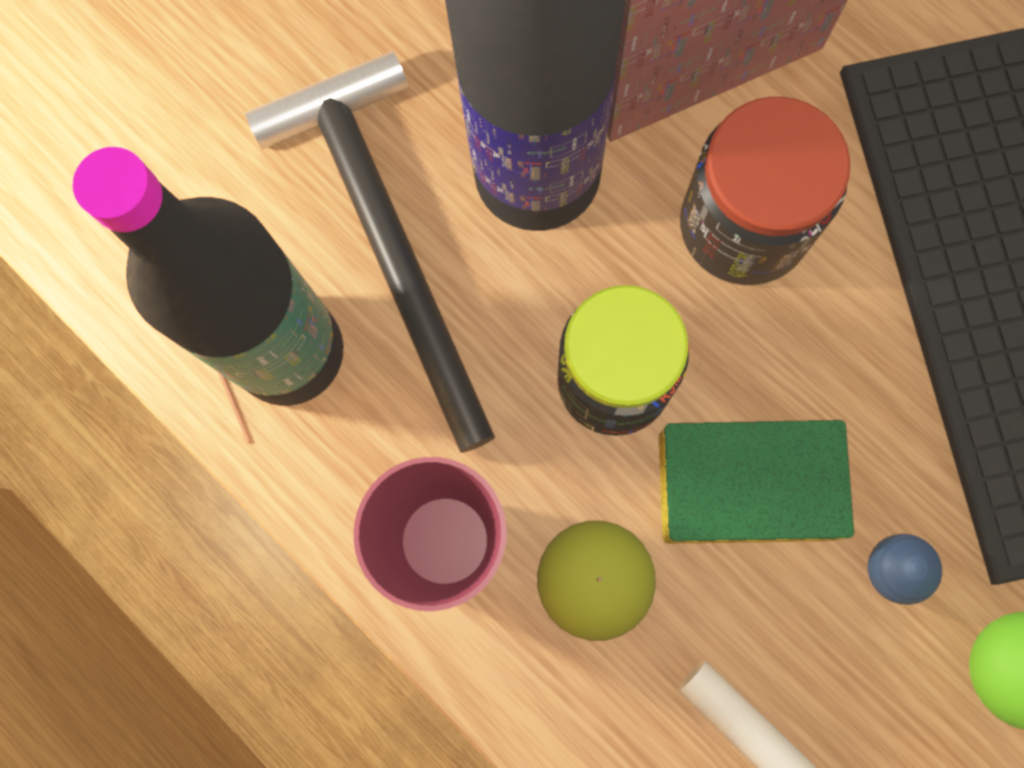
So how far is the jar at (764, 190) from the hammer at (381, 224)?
approx. 24.9 centimetres
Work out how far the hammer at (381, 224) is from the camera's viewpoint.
approx. 70.8 centimetres
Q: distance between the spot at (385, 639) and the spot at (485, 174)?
approx. 30.1 centimetres
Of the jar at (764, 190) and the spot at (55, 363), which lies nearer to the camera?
the jar at (764, 190)
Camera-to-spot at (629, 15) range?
approx. 57.7 centimetres
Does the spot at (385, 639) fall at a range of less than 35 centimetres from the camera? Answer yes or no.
no
